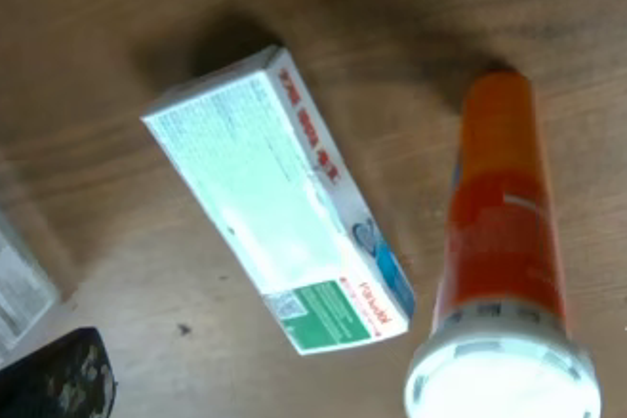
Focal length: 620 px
(1) What's the white-and-green carton's width?
Solution: 53 mm
